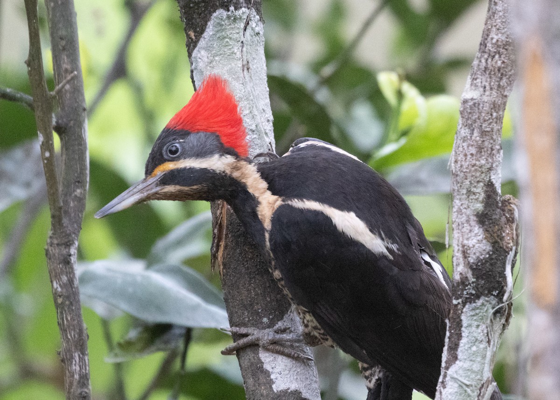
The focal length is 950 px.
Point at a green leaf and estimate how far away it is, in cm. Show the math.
Location: (156, 293)
Opposite edges: (79, 276), (224, 310)
Size in the image = √((224 - 79)² + (310 - 276)²) = 149 px
Physical size ≈ 7.5 cm
Depth = focal length · physical size / size in the image = 950 · 7.5 / 149 = 47.8 cm
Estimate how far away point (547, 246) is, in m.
0.250
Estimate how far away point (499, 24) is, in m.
0.337
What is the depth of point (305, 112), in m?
0.544
